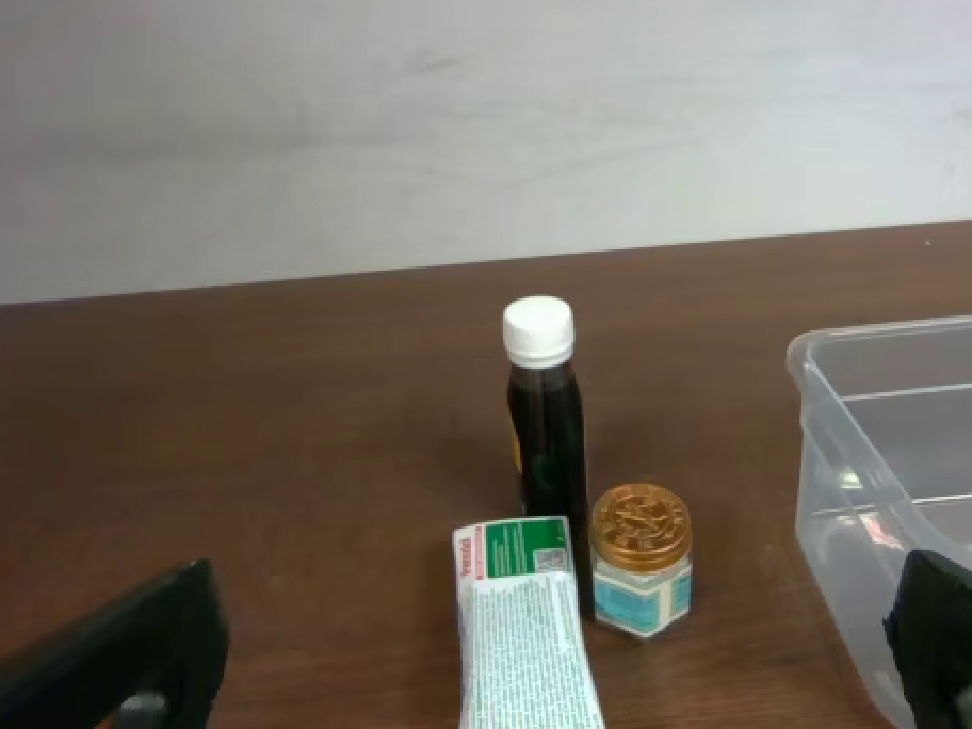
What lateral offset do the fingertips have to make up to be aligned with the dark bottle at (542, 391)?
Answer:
In the left-right direction, the dark bottle is displaced from the claw by 0.9 cm left.
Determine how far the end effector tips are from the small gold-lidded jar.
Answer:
Right now, the small gold-lidded jar is 18.2 cm from the gripper tips.
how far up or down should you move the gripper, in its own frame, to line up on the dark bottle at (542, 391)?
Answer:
The up/down move of the end effector in its own frame that lines it up with the dark bottle at (542, 391) is 7.5 cm down.
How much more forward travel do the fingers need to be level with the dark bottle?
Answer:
The gripper's remaining advance to be level with the dark bottle is 18.7 cm.
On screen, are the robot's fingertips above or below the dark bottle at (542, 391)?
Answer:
In the photo, the robot's fingertips are below the dark bottle at (542, 391).
